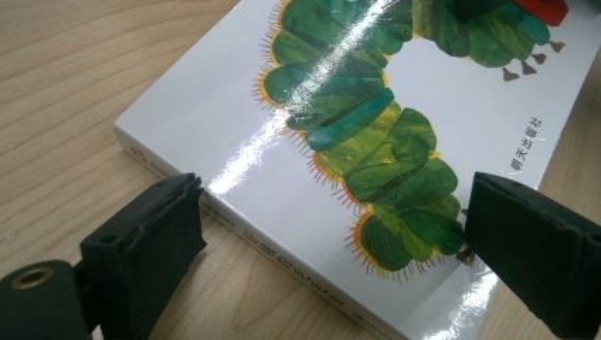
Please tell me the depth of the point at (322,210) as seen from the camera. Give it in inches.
The point at (322,210) lies at roughly 3.5 in from the camera.
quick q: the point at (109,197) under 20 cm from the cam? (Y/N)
Y
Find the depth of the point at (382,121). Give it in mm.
From the viewpoint of this photo, the point at (382,121) is 101 mm away.
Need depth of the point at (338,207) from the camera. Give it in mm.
The z-distance from the camera to the point at (338,207) is 89 mm.
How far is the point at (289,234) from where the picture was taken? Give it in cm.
From the viewpoint of this photo, the point at (289,234) is 9.0 cm away.
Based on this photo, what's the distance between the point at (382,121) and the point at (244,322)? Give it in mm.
The segment joining the point at (382,121) and the point at (244,322) has a length of 77 mm.
